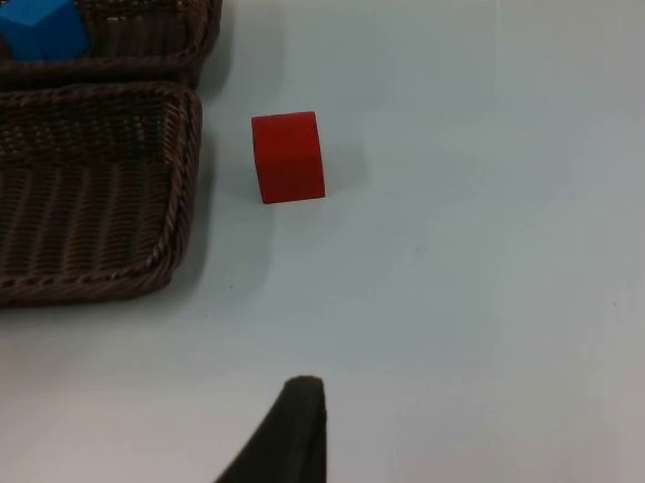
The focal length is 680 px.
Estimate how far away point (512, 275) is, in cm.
47.5
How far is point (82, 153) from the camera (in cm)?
54.2
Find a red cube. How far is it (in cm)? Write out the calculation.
Pixel: (288, 157)
Edge pixels: (283, 114), (292, 199)
Span in the image = √((292 - 283)² + (199 - 114)²) = 85 px
Actual span ≈ 6.5 cm
Distance = focal length · actual span / span in the image = 680 · 6.5 / 85 = 52.0 cm
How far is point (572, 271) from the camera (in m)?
0.476
